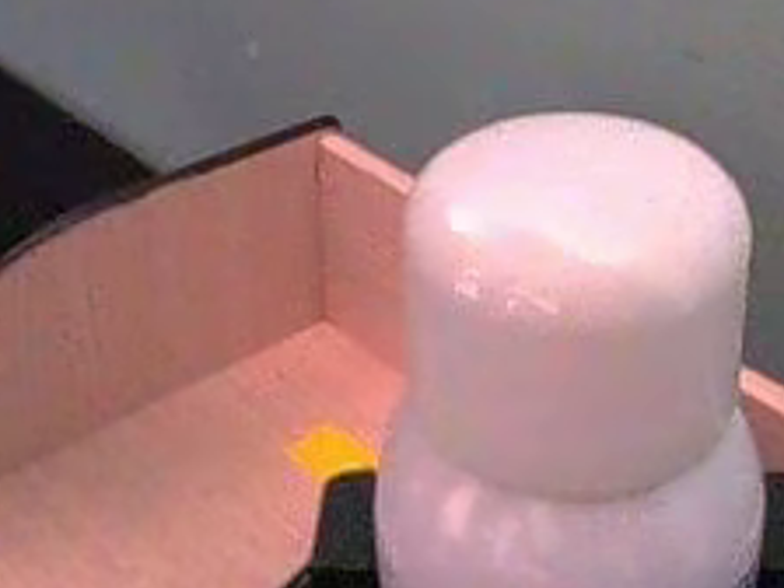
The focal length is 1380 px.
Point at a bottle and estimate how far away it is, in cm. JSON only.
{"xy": [572, 477], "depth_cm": 12.4}
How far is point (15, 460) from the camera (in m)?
0.302
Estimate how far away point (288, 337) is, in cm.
34.8
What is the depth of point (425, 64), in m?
0.446
